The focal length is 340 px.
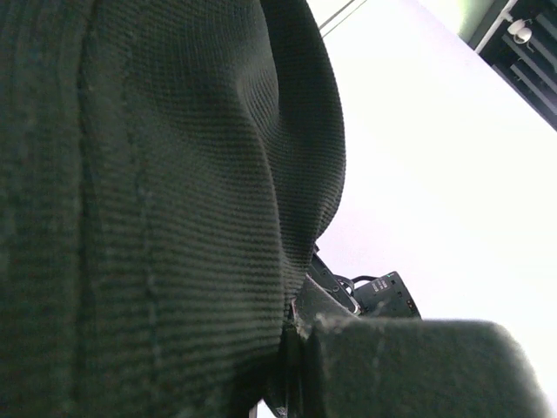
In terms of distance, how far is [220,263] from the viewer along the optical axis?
64 millimetres

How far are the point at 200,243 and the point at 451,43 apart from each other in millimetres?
834

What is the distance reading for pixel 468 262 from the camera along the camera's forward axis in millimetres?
678

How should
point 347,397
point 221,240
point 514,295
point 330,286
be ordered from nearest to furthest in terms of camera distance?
point 347,397 < point 221,240 < point 330,286 < point 514,295

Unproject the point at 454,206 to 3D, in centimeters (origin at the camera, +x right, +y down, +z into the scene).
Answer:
(35.6, -1.5, 68.9)

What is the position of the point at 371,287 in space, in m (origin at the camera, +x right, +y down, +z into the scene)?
(0.092, 0.075, 0.344)

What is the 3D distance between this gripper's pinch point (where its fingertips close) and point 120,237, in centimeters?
10.3

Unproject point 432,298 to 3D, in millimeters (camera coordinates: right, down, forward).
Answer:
(309, 172, 686)

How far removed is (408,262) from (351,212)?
0.508ft

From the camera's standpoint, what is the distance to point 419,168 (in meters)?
0.701

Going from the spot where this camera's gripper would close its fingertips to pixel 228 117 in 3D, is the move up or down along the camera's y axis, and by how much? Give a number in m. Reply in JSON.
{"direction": "up", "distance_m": 0.041}

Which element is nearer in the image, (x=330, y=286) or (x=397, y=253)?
(x=330, y=286)

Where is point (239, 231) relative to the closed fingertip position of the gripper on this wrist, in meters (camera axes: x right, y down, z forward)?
(-0.005, -0.015, -0.078)

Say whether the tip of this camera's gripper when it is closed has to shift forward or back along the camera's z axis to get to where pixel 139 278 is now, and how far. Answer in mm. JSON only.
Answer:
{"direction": "back", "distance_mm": 100}

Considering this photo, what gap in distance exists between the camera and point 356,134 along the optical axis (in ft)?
2.362

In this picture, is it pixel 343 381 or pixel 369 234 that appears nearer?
pixel 343 381

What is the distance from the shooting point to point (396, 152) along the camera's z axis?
2.325ft

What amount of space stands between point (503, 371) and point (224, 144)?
6.4 centimetres

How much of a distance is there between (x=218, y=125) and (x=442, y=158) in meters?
0.719

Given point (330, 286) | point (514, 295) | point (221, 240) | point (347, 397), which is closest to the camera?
point (347, 397)

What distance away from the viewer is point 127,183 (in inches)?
2.06

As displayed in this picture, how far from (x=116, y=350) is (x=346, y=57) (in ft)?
2.624

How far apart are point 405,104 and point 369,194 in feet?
0.678

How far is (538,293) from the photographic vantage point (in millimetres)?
655

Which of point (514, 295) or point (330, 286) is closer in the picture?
point (330, 286)

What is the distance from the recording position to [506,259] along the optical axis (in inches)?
26.33

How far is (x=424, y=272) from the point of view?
0.692 m
